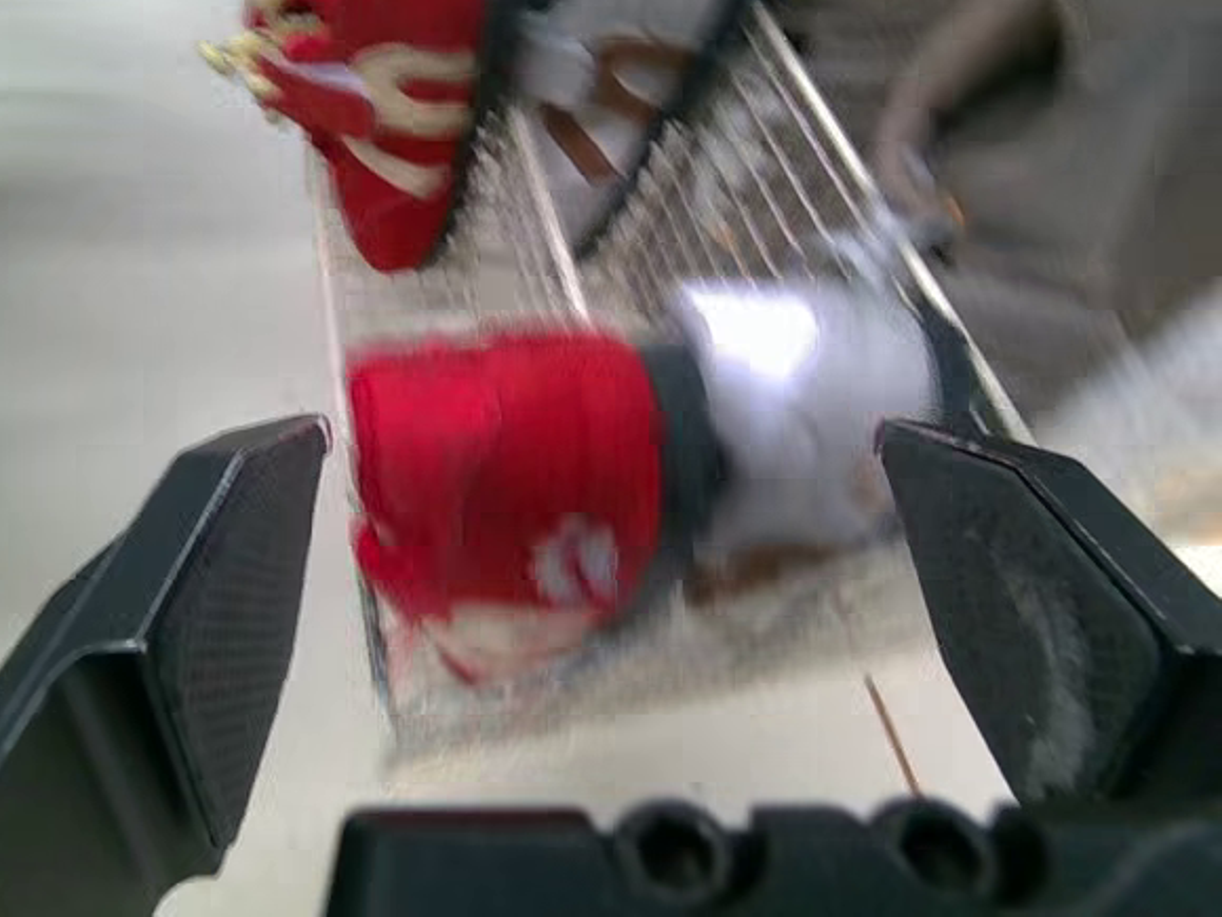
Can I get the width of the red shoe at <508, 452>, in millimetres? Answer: ~58 mm
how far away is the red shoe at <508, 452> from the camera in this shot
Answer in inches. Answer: ~6.0 in
